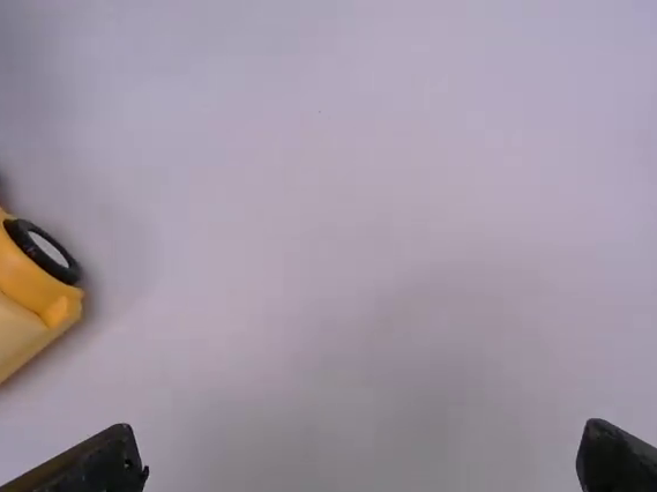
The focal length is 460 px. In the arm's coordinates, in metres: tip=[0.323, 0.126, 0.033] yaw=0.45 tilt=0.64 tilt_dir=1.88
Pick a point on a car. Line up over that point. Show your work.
Car: pixel (27, 282)
Going straight down, the gripper lands at: (342, 413)
Error right in the image ≈ -0.096 m
Error up in the image ≈ 0.043 m
Image right, in the arm's axes = (cos(yaw), sin(yaw)) = (cos(0.45), sin(0.45)) = (0.900, 0.435)
Image up, in the arm's axes = (-sin(yaw), cos(yaw)) = (-0.435, 0.900)
Move = error right × image right + error up × image up = -0.096 × (0.900, 0.435) + 0.043 × (-0.435, 0.900) = (-0.105, -0.003) m
Target = tip + move = (0.323, 0.126) + (-0.105, -0.003) = (0.218, 0.123) m
Length of the move = √((-0.105)² + (-0.003)²) = 0.105 m
Lined up before the move (within 0.02 m)? 0.105 ≥ 0.02, so no
